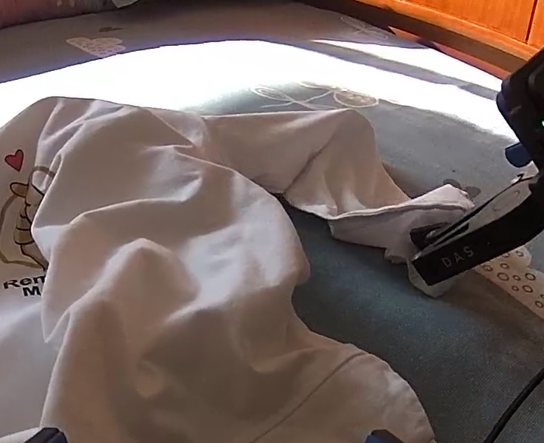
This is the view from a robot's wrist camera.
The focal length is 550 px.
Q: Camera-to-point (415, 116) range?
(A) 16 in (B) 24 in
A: B
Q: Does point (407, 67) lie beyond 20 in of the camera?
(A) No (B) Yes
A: B
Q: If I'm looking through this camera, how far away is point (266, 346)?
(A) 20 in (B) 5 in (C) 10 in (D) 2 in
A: C
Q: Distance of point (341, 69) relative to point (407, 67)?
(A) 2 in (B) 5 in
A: B
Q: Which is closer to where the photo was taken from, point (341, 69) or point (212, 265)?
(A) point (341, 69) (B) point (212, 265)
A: B
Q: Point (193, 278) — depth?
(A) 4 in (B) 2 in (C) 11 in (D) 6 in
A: C
